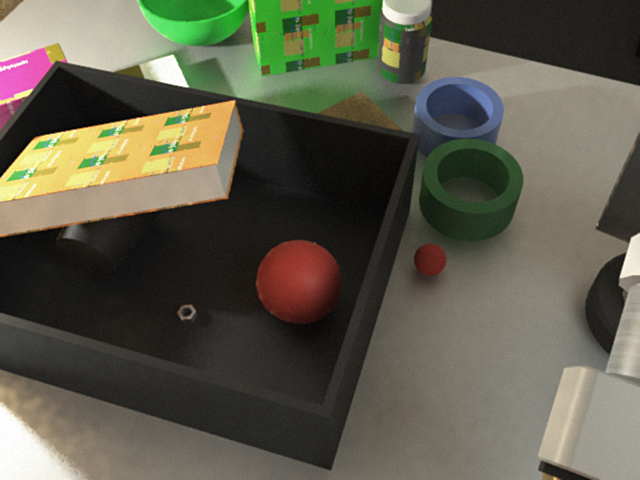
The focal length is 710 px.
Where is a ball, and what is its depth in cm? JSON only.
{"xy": [430, 259], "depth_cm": 70.7}
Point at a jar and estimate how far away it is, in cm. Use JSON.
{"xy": [404, 39], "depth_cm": 84.0}
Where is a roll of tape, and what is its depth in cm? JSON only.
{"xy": [456, 102], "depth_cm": 85.5}
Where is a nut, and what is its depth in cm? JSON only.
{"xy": [185, 310], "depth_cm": 70.6}
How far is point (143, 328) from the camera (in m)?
0.699
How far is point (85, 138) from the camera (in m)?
0.684
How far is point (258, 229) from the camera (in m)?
0.768
